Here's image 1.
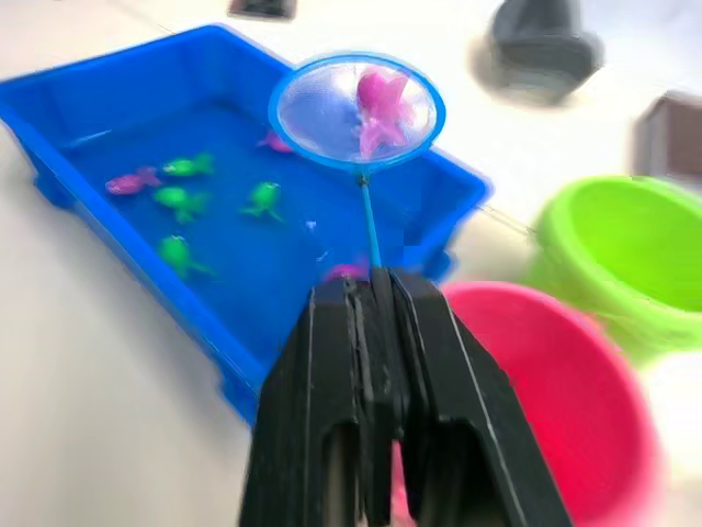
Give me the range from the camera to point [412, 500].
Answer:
roughly 6.7 cm
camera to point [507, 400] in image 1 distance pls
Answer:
roughly 6.0 cm
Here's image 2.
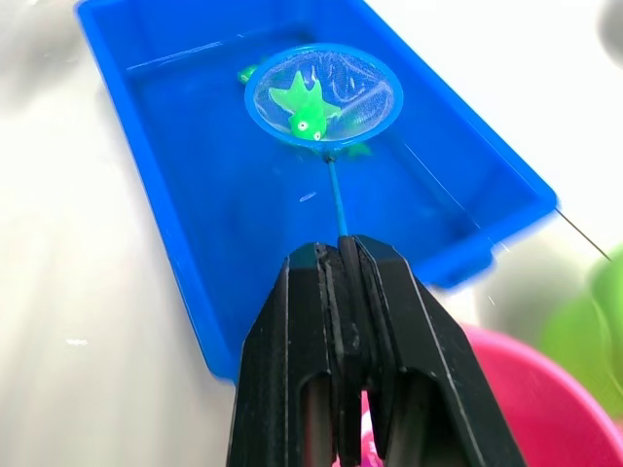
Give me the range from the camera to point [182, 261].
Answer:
roughly 17.5 cm
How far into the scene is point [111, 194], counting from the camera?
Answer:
roughly 28.2 cm
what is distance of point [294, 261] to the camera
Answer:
roughly 7.6 cm
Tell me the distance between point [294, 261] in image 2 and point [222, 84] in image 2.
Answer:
roughly 28.0 cm
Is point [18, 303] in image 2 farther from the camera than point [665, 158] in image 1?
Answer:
no
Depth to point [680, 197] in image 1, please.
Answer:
roughly 24.3 cm
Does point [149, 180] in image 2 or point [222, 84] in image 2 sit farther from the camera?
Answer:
point [222, 84] in image 2
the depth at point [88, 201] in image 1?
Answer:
roughly 23.9 cm
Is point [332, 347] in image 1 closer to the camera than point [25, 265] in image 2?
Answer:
yes
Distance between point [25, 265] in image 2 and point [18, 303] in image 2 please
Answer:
roughly 2.8 cm
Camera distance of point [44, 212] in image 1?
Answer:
roughly 31.2 cm
